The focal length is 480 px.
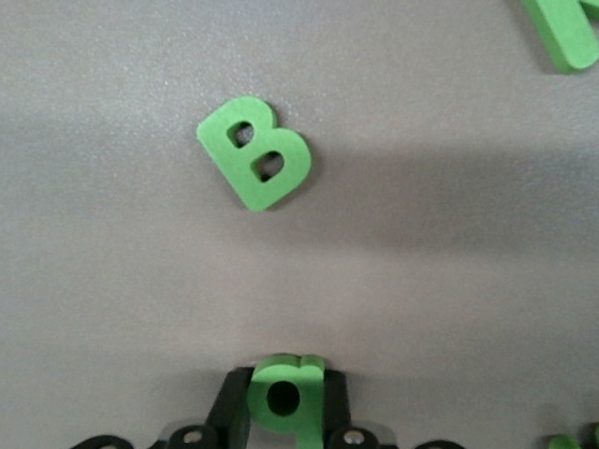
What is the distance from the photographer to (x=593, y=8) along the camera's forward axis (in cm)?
12.5

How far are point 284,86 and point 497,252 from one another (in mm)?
81

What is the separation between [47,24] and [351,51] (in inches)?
3.57

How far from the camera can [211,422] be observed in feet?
0.419

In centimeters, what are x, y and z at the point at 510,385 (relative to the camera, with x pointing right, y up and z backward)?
(6.7, -5.1, -14.8)

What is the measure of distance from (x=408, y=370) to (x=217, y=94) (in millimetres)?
104

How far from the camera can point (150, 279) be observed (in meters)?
0.155

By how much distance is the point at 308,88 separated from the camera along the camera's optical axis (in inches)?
5.55

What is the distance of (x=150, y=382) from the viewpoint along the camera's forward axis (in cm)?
16.1

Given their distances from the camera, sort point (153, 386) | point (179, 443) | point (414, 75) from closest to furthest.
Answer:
point (179, 443)
point (414, 75)
point (153, 386)

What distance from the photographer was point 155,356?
159 mm

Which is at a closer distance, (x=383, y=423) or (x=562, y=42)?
(x=562, y=42)

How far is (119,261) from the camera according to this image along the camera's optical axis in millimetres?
155

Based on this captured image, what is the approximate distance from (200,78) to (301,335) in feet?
0.278

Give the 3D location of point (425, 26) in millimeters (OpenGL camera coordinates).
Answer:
(36, 56, -135)

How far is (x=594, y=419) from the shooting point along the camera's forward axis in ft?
0.484

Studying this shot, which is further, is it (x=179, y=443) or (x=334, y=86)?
(x=334, y=86)

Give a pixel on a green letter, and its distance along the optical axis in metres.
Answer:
(285, 398), 0.156 metres
